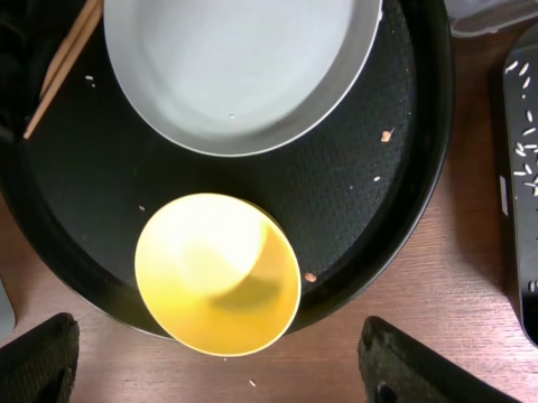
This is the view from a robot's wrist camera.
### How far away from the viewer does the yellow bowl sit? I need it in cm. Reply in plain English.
Estimated at 29.5 centimetres.

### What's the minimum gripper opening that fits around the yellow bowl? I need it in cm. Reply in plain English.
Best guess: 12.0 centimetres.

